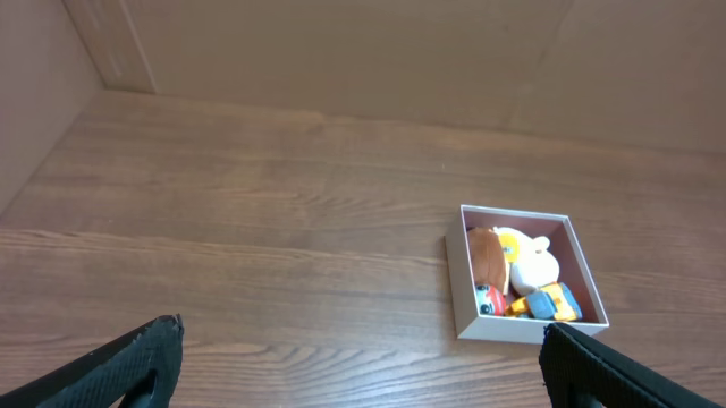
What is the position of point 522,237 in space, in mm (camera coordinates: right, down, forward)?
(261, 55, 613)

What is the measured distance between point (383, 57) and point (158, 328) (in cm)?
73.9

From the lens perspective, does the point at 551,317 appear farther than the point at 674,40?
No

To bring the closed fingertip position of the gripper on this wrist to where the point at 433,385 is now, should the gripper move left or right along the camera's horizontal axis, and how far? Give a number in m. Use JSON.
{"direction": "right", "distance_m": 0.097}

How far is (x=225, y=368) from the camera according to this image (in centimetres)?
49.7

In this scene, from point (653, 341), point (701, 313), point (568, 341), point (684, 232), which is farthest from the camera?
point (684, 232)

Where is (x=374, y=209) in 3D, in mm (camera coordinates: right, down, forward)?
(17, 9, 697)

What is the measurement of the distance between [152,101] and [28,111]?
21.6 cm

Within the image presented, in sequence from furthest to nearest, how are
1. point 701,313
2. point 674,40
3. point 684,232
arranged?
point 684,232, point 674,40, point 701,313

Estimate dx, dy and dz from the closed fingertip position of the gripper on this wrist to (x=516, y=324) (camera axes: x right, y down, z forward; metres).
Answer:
(0.212, 0.135, 0.419)

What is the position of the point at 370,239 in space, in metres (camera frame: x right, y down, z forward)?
(0.008, 0.062, 0.654)

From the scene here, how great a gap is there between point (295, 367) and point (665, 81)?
3.047 ft

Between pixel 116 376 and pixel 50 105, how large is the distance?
826 mm

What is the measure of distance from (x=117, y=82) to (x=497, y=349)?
3.002 ft

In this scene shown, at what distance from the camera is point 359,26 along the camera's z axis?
2.280ft

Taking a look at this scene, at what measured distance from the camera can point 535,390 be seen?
20.95 inches

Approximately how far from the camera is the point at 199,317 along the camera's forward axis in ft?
1.750

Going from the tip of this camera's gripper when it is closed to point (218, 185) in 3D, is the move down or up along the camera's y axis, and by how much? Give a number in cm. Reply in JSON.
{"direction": "up", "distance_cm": 6.9}

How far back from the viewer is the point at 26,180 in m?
0.634

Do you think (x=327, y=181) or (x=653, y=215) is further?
(x=653, y=215)

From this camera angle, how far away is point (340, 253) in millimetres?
629

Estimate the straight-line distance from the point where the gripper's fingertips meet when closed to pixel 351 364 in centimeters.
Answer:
46.9

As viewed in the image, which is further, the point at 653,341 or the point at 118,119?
the point at 118,119

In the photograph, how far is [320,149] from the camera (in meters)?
0.774

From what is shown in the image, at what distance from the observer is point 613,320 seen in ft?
2.027

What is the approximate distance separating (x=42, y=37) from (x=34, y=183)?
0.252m

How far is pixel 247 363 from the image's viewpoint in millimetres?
505
